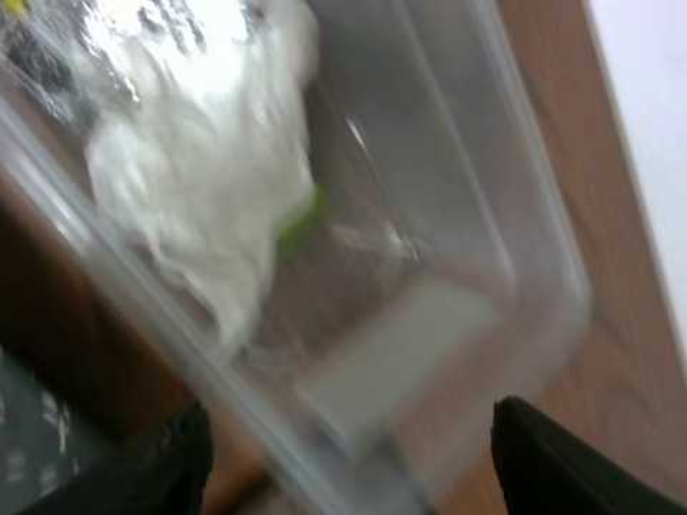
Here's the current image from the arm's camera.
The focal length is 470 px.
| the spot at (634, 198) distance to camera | 14 inches |
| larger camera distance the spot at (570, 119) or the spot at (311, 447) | The spot at (570, 119) |
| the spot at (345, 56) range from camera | 9 inches |
